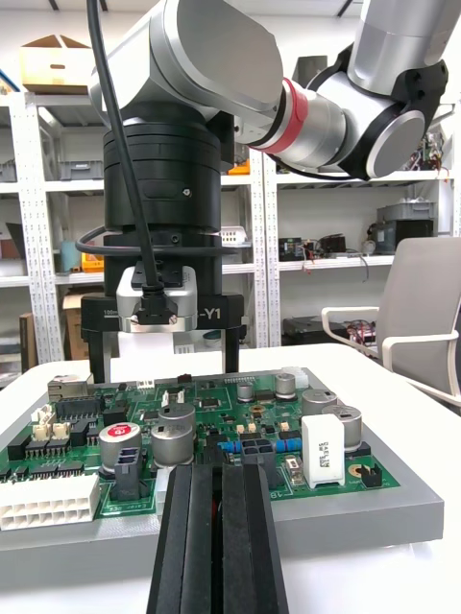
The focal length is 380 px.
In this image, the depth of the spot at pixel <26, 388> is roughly 27.5 inches.
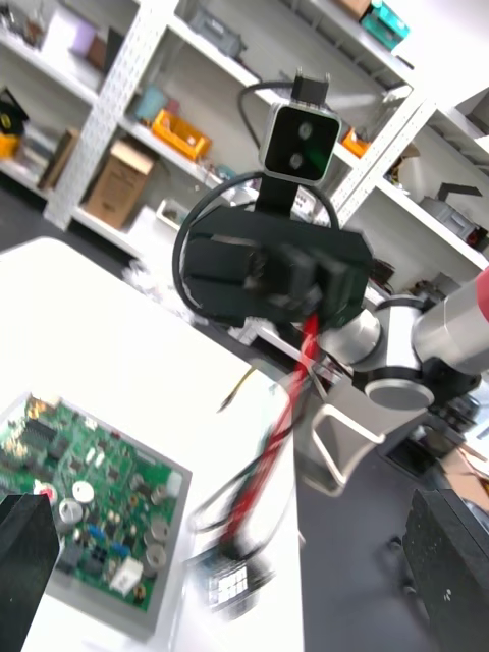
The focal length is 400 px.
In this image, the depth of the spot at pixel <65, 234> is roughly 92.0 inches.
